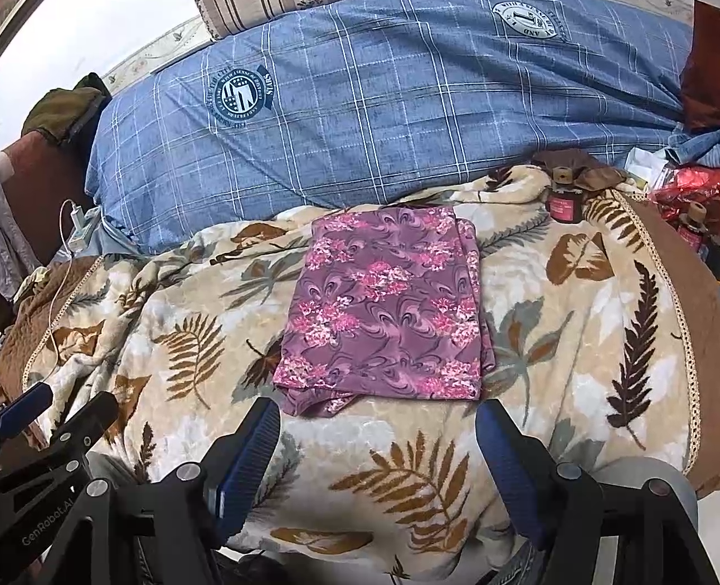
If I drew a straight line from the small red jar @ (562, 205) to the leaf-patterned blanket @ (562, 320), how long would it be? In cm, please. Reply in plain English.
approx 24.8 cm

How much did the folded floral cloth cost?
Can't tell from the photo.

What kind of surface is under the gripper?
A soft, patterned blanket.

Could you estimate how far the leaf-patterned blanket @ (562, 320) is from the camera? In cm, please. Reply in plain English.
The camera is 32.6 cm from the leaf-patterned blanket @ (562, 320).

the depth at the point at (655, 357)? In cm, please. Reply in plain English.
The point at (655, 357) sits about 25.9 cm away.

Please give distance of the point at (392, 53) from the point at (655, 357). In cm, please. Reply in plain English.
Roughly 62.5 cm in a straight line.

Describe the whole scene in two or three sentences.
A folded purple cloth with pink flowers lies on a cream blanket patterned with brown and grey leaves. Behind it is a large bulky shape covered in blue checked fabric, with a small dark bottle or jar with a red label off to the right. Black gripper arms with blue pads reach in from the bottom of the view.

